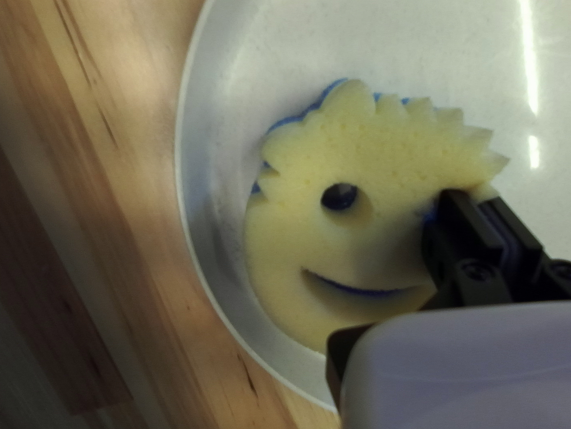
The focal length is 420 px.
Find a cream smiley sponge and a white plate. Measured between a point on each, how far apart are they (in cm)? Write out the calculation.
Cream smiley sponge: at (362, 158), depth ≈ 14.1 cm
White plate: at (555, 69), depth ≈ 17.3 cm
Offset across the image ≈ 9.4 cm
Depth offset = 17.3 − 14.1 = 3.2 cm
Total distance = √(offset across the image² + depth offset²) = √(9.4² + 3.2²) = 9.9 cm
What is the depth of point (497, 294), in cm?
10.3
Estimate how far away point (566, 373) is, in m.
0.066
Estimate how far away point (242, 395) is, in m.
0.223
